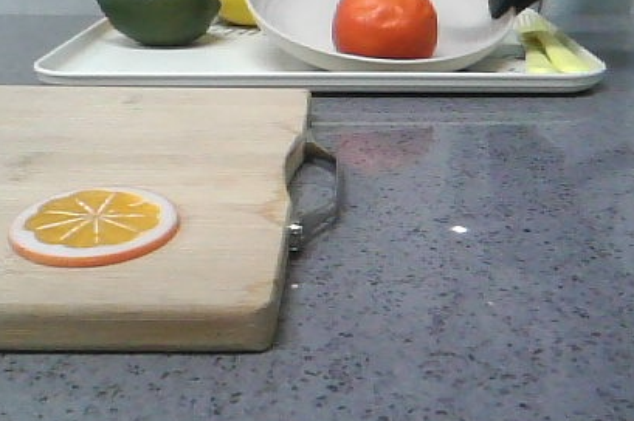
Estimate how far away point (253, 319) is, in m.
0.227
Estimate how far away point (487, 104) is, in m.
0.483
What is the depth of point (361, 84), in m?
0.481
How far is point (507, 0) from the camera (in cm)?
54.9
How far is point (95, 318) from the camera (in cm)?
22.7
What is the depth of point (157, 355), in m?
0.230
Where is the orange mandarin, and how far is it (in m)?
(372, 17), 0.478 m
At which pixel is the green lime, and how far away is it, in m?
(144, 3), 0.573 m
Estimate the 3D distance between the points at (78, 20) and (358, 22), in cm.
38.7
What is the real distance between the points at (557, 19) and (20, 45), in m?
0.537
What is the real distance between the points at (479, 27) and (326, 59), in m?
0.144
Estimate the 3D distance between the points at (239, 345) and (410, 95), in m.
0.288
